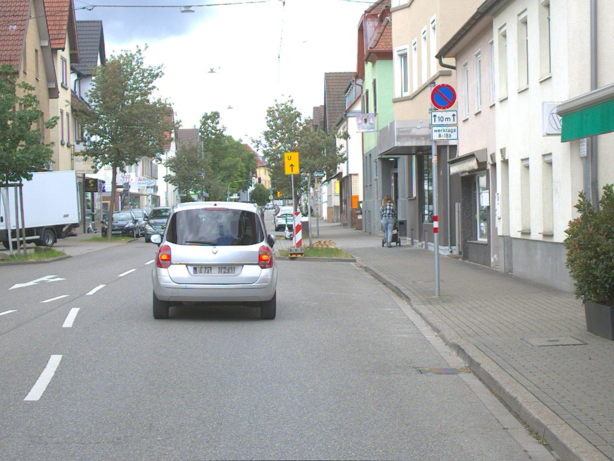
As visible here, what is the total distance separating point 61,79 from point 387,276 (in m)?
40.8

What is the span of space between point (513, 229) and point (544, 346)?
1246cm

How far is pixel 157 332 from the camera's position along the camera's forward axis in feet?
51.5

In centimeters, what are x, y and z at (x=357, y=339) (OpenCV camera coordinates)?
(58, 124, 1516)

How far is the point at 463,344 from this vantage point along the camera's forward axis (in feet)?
46.5

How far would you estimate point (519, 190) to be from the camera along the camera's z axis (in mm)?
25657

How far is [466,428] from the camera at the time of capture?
358 inches

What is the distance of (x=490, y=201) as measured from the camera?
31117 mm

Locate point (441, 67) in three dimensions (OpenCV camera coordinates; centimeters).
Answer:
(391, -469, 3809)

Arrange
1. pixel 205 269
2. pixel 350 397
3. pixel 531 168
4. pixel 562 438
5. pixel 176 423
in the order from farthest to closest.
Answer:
pixel 531 168, pixel 205 269, pixel 350 397, pixel 176 423, pixel 562 438

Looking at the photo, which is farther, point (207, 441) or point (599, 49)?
point (599, 49)

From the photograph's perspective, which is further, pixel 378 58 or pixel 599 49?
pixel 378 58

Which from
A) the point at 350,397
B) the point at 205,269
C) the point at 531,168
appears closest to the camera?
the point at 350,397

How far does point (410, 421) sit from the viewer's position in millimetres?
9464

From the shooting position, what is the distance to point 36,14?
5877 cm

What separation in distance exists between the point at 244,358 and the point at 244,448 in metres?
4.77

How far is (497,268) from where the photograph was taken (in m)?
27.7

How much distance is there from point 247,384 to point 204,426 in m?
2.21

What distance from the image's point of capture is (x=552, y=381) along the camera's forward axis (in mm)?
10832

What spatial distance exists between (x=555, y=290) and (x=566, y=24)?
13.6 feet

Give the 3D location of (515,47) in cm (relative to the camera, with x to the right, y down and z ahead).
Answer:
(405, -353, 2562)

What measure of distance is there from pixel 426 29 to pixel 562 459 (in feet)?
113

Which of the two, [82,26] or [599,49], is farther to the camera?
[82,26]
